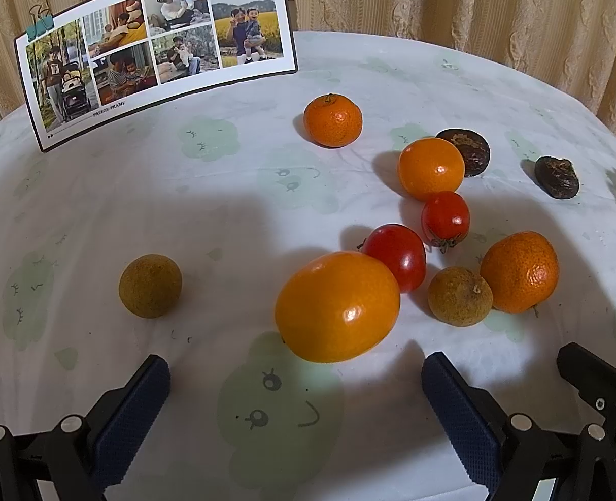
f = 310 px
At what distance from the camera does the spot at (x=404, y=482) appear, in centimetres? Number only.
8.4
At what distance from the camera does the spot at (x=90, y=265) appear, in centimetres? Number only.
14.1
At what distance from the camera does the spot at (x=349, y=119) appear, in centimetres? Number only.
18.8
